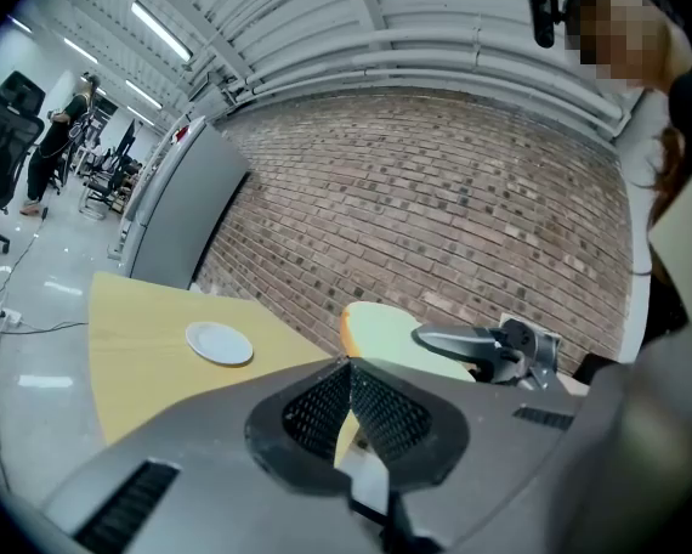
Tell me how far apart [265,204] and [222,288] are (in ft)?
2.310

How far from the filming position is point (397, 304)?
0.771 meters

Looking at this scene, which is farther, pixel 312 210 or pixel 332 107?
pixel 332 107

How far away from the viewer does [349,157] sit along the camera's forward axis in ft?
3.350

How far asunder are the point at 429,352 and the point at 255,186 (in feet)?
5.396

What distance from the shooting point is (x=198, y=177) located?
3.407 ft

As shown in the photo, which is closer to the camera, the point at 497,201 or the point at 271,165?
the point at 497,201

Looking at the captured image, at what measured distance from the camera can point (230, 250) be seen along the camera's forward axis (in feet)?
4.194

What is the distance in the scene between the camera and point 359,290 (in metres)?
0.844

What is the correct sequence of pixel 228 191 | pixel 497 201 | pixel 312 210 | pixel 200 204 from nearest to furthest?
pixel 497 201 < pixel 312 210 < pixel 200 204 < pixel 228 191

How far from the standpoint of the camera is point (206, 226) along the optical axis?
1.282m

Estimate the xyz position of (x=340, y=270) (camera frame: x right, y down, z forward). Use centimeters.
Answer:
(-2.7, -3.3, 89.8)

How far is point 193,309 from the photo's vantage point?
44.4 cm

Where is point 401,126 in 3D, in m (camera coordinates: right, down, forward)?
(0.355, -0.962, 0.934)

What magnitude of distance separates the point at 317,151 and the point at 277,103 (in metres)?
1.515

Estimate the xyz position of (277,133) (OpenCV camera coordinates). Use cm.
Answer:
(-68.1, -139.5, 142.9)

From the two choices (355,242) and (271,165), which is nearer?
(355,242)

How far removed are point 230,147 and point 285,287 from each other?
1228mm

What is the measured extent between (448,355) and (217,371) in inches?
15.61

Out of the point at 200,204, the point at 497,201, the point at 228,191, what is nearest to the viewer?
the point at 497,201

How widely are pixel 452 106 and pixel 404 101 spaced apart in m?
0.351

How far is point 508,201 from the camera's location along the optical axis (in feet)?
2.130

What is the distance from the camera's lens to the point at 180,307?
0.406 meters
